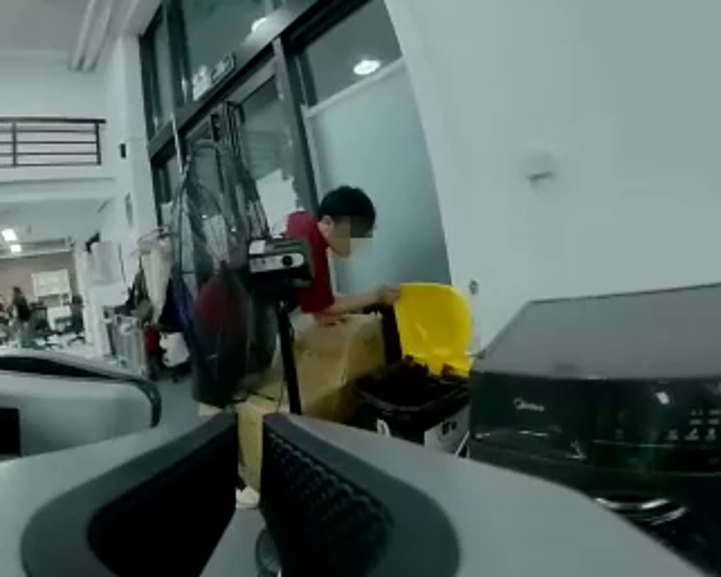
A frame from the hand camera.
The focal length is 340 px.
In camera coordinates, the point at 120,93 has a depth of 120.2 in.
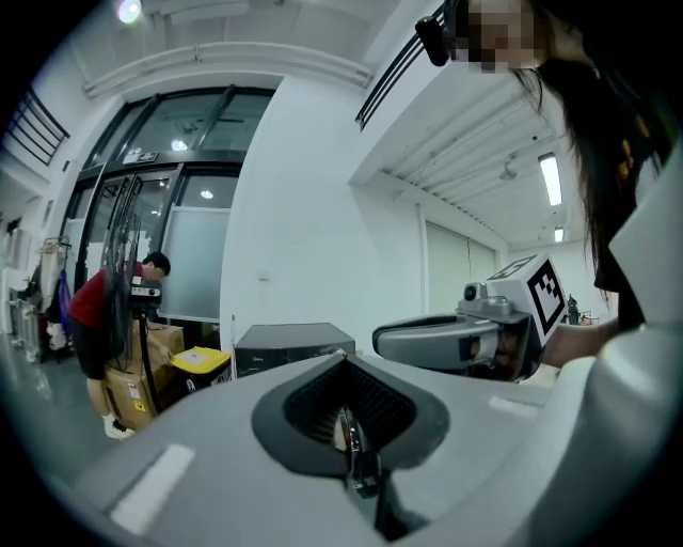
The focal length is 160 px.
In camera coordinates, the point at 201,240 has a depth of 54.2 in.
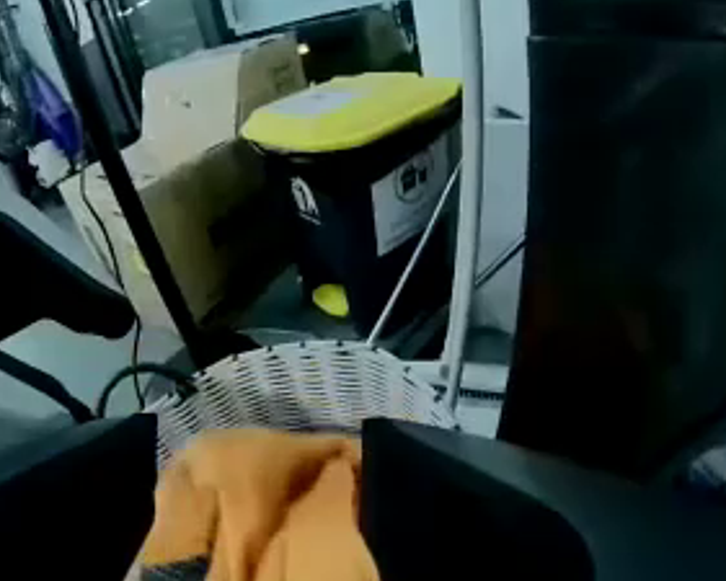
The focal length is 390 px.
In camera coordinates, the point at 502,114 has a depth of 31.5 in.
